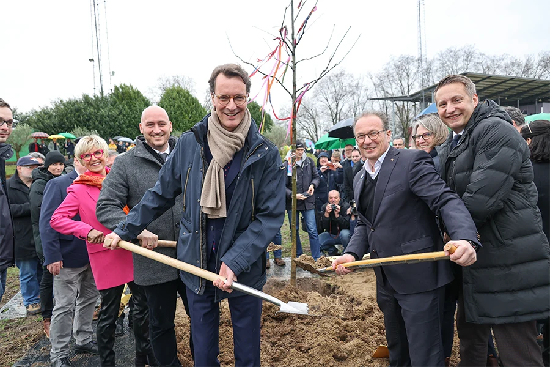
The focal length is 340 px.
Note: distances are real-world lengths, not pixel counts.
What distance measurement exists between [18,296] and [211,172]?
17.8ft

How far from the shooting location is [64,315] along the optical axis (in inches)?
126

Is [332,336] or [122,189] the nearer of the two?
[122,189]

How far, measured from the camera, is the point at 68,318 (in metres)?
3.23

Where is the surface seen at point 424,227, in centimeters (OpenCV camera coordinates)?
(101, 30, 229)

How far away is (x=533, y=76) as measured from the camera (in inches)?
1491

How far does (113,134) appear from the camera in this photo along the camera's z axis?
91.5 feet

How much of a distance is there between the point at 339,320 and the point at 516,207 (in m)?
2.10

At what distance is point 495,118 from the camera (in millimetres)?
2170

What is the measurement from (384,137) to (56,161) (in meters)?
4.27

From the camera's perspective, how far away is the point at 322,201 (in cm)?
736

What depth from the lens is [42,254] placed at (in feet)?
13.8

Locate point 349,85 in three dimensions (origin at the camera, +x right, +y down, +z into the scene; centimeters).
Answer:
(1132, -1486, 5175)

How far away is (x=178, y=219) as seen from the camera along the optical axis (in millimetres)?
2801

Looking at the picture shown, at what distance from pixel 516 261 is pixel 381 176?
965 mm

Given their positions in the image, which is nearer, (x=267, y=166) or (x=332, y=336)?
(x=267, y=166)

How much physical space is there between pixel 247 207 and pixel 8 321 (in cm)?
449

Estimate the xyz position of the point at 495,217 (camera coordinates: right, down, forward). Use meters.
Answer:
(1.40, 0.22, 2.16)

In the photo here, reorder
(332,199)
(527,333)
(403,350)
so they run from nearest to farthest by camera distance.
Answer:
(527,333) → (403,350) → (332,199)

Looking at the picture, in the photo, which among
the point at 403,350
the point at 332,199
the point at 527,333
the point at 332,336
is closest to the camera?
the point at 527,333

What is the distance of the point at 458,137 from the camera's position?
95.8 inches

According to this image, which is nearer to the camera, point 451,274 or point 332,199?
point 451,274

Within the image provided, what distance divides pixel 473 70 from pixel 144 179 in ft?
159
